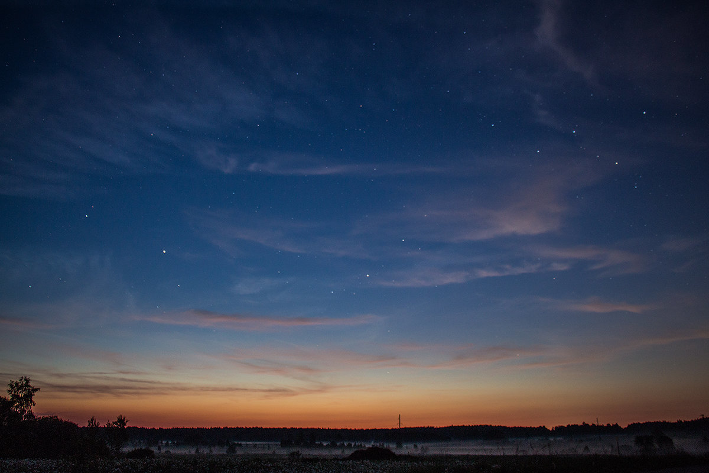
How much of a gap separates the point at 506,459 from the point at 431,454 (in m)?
35.9

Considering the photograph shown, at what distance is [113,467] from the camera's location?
34406 mm

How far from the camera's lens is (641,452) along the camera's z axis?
45312mm

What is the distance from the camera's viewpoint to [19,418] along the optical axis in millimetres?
52875

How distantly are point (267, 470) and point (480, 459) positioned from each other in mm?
28935

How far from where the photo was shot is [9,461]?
40500mm

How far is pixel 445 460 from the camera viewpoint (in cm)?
5294

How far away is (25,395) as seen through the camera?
53.5m

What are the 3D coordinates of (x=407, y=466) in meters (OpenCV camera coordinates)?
(4.97, 21.58, 41.59)

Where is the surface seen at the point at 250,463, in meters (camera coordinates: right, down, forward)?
(-9.89, 21.67, 42.22)

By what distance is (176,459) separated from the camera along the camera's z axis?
51.3 metres

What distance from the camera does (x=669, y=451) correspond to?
143 ft

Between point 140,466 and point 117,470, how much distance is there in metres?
3.41

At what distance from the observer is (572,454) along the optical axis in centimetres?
5494

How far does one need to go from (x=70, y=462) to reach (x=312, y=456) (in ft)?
167

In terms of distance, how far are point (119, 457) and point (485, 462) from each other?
34919mm

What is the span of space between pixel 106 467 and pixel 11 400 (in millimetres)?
28996

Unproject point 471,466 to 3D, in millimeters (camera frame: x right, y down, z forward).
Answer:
(8730, 17130, 32938)
